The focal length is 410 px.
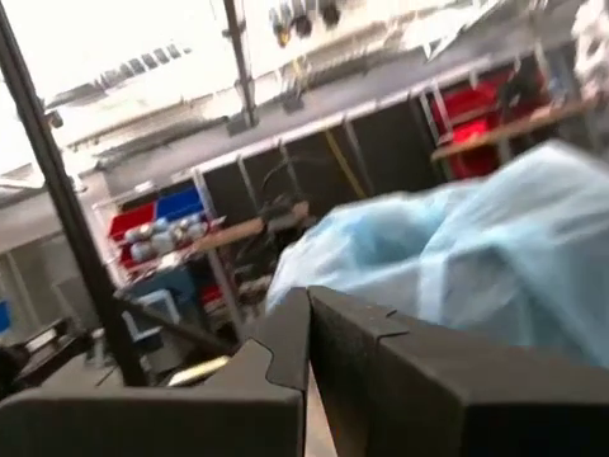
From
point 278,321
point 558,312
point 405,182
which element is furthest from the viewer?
point 405,182

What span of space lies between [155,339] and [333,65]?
360.5 centimetres

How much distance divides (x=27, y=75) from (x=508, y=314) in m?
0.839

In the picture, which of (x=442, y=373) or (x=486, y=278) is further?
(x=486, y=278)

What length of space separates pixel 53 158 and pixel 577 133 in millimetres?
3710

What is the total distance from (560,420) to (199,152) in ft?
16.476

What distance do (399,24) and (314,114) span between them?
1.344 metres

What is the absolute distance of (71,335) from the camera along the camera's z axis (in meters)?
0.856

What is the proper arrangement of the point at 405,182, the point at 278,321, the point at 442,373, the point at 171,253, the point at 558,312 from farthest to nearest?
the point at 405,182 > the point at 171,253 > the point at 558,312 > the point at 278,321 > the point at 442,373

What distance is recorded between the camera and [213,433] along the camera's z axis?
3.4 cm

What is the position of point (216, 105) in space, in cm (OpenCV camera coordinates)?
(-105.2, -144.9, 480.0)

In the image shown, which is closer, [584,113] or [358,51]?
[584,113]

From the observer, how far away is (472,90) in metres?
4.343

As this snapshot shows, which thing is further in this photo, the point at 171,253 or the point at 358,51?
the point at 358,51

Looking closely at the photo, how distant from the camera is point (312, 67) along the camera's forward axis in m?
4.763

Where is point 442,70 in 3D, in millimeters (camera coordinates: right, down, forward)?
(1497, -1736, 4668)

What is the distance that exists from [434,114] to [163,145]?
10.063ft

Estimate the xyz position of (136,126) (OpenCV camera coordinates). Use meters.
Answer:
(-2.037, -1.236, 4.808)

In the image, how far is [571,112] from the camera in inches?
129.35

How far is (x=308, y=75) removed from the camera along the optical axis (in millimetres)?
4771

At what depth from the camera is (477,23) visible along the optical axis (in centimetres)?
457.3

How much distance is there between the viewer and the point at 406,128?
14.412 ft

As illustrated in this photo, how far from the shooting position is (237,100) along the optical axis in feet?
15.745
